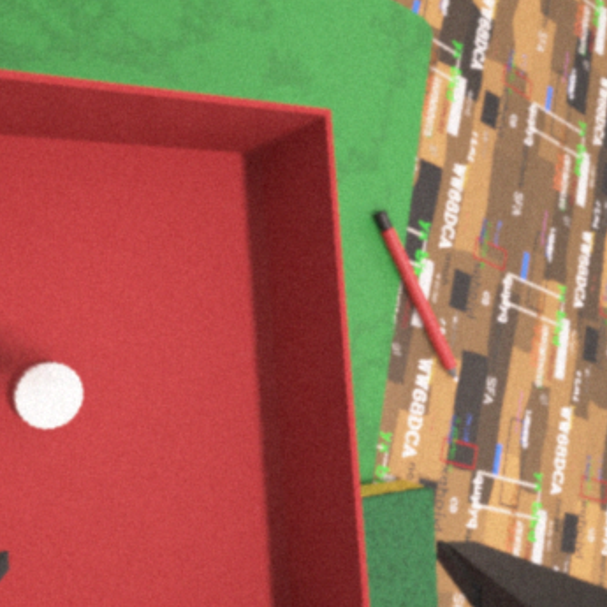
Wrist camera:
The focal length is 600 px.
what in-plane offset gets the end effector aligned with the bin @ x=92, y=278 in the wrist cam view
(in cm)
left 7.7, up 6.4
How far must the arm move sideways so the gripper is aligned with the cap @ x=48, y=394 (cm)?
left 9.2
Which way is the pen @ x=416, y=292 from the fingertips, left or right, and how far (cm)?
right 12.8
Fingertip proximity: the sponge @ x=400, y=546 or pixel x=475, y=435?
sponge @ x=400, y=546
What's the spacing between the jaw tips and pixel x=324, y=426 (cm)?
19.7
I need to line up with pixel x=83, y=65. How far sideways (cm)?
left 8.5
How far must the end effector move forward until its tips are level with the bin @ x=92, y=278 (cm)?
19.4
